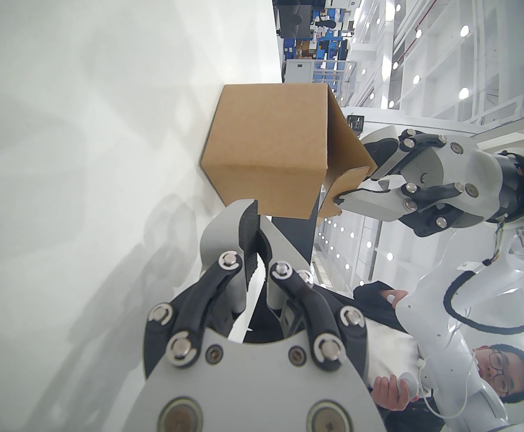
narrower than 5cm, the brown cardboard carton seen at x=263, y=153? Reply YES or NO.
NO

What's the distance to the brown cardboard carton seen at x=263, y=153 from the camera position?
Approx. 0.126m

